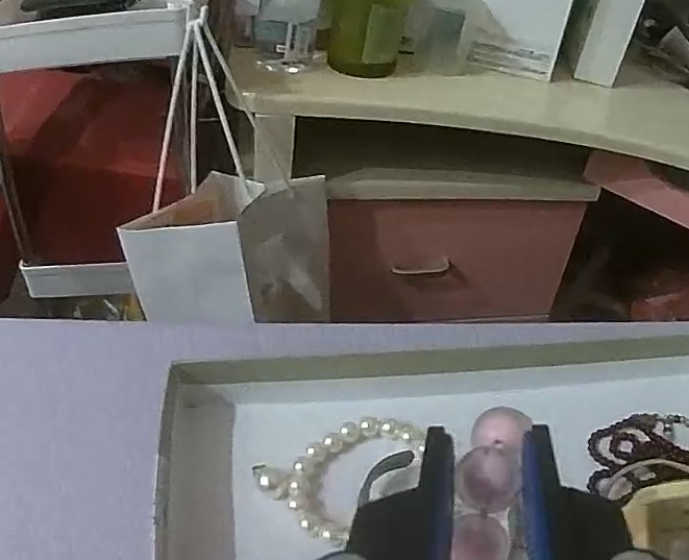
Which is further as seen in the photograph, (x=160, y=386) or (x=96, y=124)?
(x=96, y=124)

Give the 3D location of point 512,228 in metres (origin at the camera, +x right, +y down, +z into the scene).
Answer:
(0.190, -0.059, 0.711)

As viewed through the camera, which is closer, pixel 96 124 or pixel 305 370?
pixel 305 370

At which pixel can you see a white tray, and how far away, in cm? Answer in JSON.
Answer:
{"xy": [200, 508], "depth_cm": 25.0}

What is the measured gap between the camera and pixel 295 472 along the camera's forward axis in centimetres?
26.7

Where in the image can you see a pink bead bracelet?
(476,539)

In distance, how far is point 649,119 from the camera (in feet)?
2.084

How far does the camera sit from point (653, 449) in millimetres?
279

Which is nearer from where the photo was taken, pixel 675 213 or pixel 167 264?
pixel 167 264

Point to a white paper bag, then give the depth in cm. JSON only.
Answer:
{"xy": [226, 258], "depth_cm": 54.9}

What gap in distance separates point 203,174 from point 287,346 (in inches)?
13.01

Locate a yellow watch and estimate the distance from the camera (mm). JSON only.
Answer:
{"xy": [685, 529], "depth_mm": 233}

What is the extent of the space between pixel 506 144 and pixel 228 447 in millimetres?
537

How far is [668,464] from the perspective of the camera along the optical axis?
0.876 ft

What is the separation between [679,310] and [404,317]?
46.7cm

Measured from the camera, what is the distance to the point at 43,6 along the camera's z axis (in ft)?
1.734

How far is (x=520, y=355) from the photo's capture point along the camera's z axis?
0.997ft

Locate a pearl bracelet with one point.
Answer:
(325,477)

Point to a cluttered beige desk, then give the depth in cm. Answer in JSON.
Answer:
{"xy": [596, 112], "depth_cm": 62.8}

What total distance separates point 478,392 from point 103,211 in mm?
435

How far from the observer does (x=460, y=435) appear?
0.940 ft

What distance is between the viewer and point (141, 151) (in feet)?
1.971

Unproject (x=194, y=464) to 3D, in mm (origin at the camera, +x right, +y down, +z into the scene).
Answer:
(-67, 77, 263)
